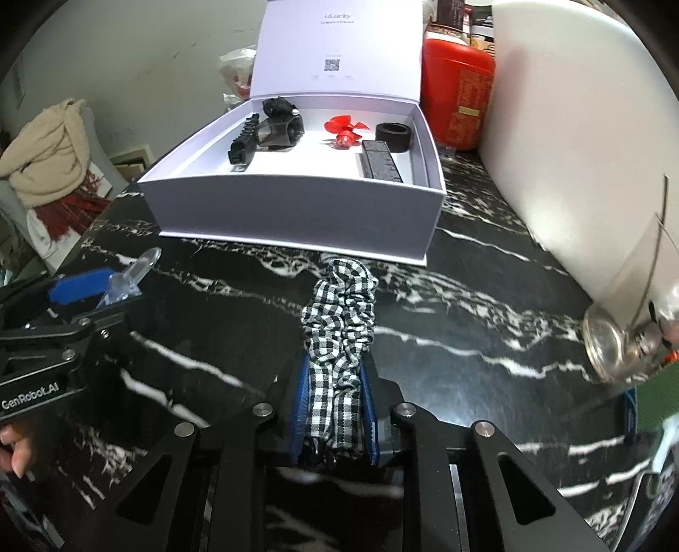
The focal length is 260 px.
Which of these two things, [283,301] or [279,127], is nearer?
[283,301]

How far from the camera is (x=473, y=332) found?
14.1 cm

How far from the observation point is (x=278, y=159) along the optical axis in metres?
0.258

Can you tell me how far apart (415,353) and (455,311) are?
4.0 centimetres

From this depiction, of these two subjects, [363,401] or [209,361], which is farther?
[209,361]

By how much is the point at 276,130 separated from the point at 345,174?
4.21 inches

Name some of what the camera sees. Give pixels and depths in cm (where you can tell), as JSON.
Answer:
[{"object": "glass jar", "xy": [620, 344]}, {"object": "black-and-white checked scrunchie", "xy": [342, 310], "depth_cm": 11.9}]

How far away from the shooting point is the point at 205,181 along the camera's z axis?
144mm

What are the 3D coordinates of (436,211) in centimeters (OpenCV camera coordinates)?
(5.7, -4.4, 13.5)

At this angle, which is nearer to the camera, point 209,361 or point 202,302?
point 209,361

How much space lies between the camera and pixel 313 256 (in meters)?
0.176

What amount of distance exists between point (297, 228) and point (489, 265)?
14.4 centimetres

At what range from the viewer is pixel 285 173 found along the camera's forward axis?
13.5cm

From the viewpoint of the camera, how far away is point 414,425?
0.217 feet

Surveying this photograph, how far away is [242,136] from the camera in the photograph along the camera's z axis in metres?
0.239

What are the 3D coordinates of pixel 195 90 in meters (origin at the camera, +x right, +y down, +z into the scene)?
(-0.366, -0.522, 0.462)

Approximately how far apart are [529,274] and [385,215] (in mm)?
132

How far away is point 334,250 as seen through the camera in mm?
176
